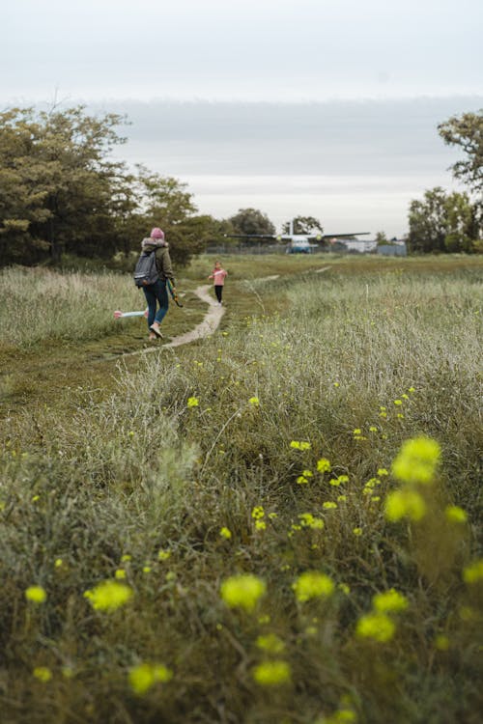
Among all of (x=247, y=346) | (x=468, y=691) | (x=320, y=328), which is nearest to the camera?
(x=468, y=691)

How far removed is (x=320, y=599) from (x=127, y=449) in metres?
2.04

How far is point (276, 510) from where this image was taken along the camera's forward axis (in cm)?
380

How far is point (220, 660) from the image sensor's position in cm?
231

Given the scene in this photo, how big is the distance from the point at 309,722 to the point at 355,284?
17.5 meters

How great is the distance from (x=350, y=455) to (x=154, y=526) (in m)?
1.73

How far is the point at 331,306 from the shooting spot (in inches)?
499

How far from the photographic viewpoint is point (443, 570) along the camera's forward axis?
8.72 ft

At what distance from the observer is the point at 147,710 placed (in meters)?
2.10

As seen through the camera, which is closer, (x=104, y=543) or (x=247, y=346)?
(x=104, y=543)

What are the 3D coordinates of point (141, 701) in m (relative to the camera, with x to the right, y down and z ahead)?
(-0.36, 1.21, 2.11)

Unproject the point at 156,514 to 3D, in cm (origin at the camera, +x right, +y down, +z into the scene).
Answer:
(-45, 81, 314)

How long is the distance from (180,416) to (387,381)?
74.8 inches

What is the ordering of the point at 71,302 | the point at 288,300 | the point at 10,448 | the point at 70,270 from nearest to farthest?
the point at 10,448, the point at 71,302, the point at 288,300, the point at 70,270

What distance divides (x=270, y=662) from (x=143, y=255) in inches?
382

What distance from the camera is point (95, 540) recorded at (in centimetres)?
305

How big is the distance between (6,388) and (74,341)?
146 inches

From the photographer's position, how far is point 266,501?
12.7 feet

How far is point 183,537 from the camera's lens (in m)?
3.00

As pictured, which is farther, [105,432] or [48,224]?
[48,224]

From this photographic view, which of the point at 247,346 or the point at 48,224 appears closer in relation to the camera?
the point at 247,346

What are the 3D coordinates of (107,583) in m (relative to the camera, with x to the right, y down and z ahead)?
(-0.56, 0.93, 2.46)

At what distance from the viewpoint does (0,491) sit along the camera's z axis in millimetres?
3387
